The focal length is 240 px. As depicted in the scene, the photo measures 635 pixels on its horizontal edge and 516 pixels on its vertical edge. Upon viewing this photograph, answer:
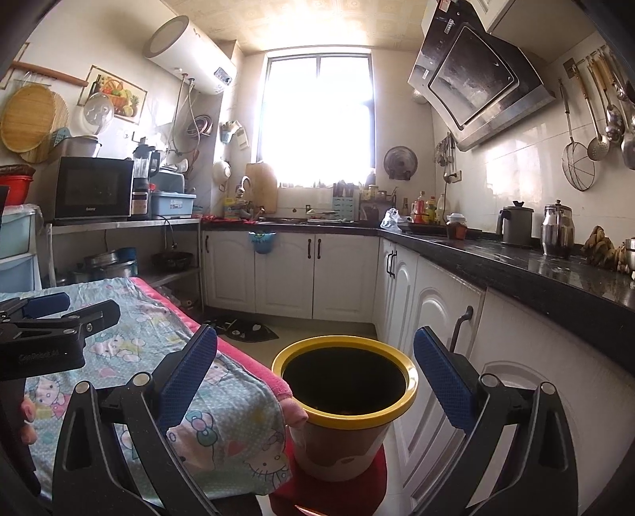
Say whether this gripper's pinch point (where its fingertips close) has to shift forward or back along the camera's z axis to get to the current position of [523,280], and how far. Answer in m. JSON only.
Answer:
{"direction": "forward", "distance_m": 0.055}

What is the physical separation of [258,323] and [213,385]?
4.892 ft

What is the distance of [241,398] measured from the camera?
25.8 cm

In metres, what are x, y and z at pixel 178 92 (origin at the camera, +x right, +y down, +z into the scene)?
(-1.155, -1.423, 1.450)

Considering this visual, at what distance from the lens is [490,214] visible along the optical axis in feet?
3.459

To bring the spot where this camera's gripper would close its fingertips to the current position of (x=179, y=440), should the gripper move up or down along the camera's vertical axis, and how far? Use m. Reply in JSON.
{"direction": "down", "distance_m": 0.149}

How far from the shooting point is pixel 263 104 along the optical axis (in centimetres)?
211.6

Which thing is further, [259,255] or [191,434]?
[259,255]

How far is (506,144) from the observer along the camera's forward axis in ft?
2.671

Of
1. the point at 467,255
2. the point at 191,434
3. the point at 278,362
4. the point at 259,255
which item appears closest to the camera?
the point at 191,434

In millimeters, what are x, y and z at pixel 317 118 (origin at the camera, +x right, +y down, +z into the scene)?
(27, -1371, 2065)

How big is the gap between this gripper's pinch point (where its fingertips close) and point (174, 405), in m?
0.084

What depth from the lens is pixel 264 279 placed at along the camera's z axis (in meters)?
1.658

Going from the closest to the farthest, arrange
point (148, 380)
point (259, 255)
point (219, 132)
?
point (148, 380) < point (259, 255) < point (219, 132)

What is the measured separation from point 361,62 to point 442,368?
2.879m

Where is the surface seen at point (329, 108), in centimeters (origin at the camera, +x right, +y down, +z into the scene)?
(13.9, -148.7, 203.9)

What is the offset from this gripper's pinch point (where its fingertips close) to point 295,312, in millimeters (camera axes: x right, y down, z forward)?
(-140, 325, 1548)

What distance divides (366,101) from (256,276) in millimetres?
1927

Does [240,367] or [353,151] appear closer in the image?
[240,367]

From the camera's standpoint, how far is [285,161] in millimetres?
2144

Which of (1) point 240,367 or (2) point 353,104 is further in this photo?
(2) point 353,104

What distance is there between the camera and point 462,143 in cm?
117.8

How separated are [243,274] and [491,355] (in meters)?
1.600

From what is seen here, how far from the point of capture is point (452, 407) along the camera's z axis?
68 mm

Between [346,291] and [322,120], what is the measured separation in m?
1.618

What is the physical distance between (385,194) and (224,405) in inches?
76.93

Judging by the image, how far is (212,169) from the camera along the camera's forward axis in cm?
186.5
